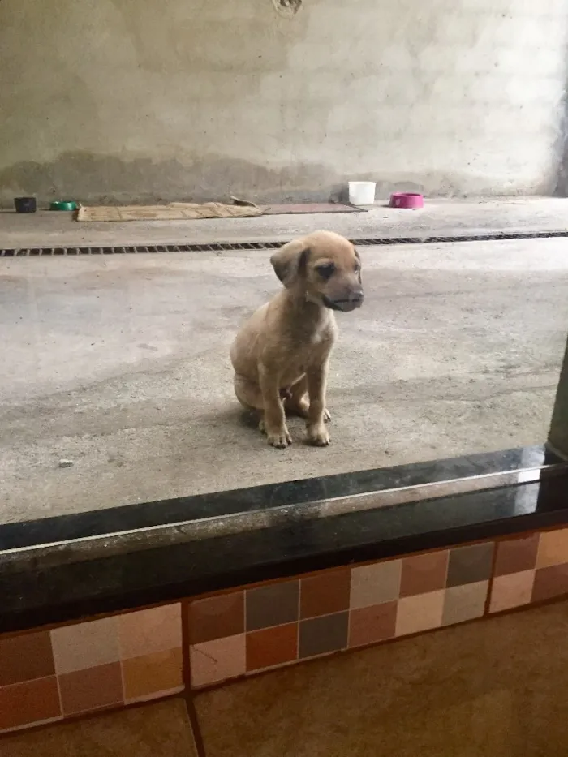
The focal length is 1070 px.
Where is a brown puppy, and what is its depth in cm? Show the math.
Pixel: (297, 335)
Opposite edges: (269, 444), (328, 231)
Size in the image = sqrt((328 - 269)^2 + (444 - 231)^2) = 221 px
Physical size: about 35.0 cm
Depth = focal length * physical size / size in the image = 1070 * 35.0 / 221 = 169.5 cm
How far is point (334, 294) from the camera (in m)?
1.569
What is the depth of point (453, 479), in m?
1.306
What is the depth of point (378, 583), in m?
1.216
